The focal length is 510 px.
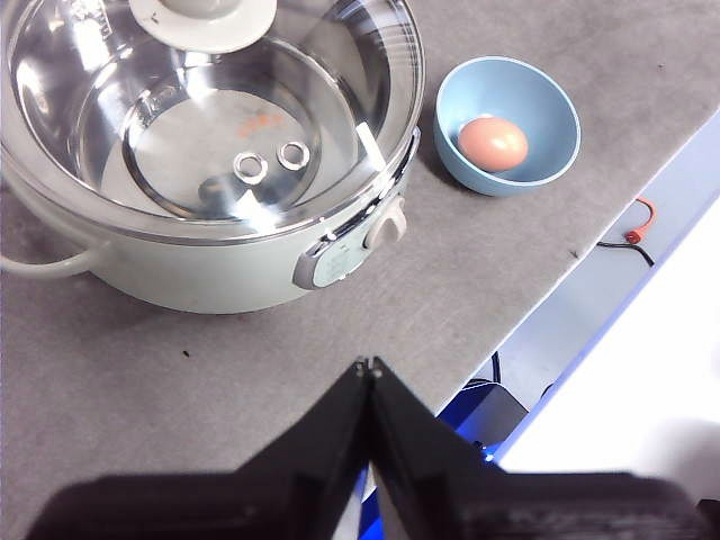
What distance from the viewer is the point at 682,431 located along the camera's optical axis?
0.389 metres

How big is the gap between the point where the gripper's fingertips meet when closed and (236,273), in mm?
167

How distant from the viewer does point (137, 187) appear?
356mm

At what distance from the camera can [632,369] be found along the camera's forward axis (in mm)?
398

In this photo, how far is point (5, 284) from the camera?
0.355m

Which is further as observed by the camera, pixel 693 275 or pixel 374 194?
pixel 693 275

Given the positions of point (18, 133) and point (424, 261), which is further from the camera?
point (424, 261)

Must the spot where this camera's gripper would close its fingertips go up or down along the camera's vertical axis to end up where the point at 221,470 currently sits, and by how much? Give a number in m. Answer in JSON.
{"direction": "down", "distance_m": 0.102}

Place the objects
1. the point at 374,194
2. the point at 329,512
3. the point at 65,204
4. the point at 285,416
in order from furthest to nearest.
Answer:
the point at 285,416 > the point at 374,194 > the point at 65,204 > the point at 329,512

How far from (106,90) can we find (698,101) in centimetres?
53.8

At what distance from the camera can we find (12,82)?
0.266 metres

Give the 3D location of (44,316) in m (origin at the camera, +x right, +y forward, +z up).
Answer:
(-0.221, 0.351, -0.032)

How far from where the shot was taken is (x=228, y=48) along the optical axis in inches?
9.73

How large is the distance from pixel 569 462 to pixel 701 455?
111mm

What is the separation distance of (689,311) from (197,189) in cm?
40.3

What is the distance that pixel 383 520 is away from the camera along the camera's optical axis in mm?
104

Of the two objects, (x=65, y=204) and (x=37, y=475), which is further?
(x=37, y=475)

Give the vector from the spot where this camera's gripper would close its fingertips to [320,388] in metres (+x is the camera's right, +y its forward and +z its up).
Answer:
(-0.034, 0.229, -0.057)

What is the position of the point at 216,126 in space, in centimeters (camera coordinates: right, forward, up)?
(-11.3, 38.3, 10.8)

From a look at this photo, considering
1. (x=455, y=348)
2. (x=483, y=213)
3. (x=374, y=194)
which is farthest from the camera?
(x=483, y=213)

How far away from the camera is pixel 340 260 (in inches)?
12.18

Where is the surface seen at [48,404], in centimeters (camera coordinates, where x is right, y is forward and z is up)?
(-20.6, 33.2, -8.7)

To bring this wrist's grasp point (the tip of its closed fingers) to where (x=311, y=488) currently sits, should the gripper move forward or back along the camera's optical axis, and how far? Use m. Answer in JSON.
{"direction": "back", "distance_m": 0.067}

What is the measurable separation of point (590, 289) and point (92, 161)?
126.8 centimetres

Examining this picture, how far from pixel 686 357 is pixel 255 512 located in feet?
1.472

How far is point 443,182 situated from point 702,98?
30.3 cm

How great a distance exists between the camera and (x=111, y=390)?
34.0 cm
